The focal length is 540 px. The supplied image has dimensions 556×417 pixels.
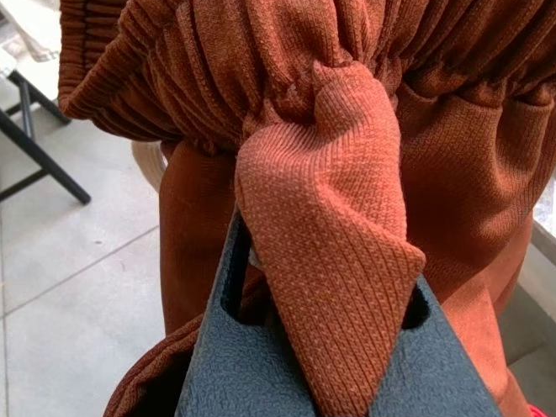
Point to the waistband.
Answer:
[322, 270]

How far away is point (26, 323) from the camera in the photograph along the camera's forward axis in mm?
1153

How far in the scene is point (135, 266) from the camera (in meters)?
1.158

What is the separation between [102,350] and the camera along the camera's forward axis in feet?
3.435

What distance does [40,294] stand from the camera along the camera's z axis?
1.197 meters

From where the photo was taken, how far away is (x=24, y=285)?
123.4 cm
